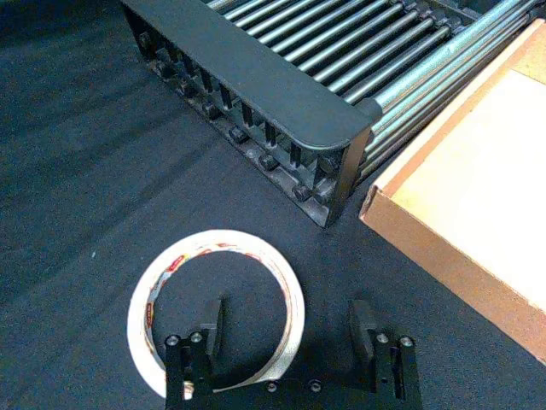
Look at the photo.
- What is the depth value of the spot at (94, 385)? (in cm)
- Its depth is about 16.8 centimetres.
- depth of the spot at (384, 231)
(in cm)
- Close to 20.0 centimetres.
- Find the distance between the spot at (212, 85) and the camera. (in cm)
- 23.8 centimetres from the camera.
- What's the z-distance of the spot at (514, 377) from the camera? (in cm)
- I'd say 16.6 centimetres.
- How far away from the viewer does the spot at (413, 295) sit? (in cm)
- 18.7 centimetres or so.
- How far into the scene is the spot at (275, 180), counting from the camera? (in cm)
- About 22.4 centimetres.
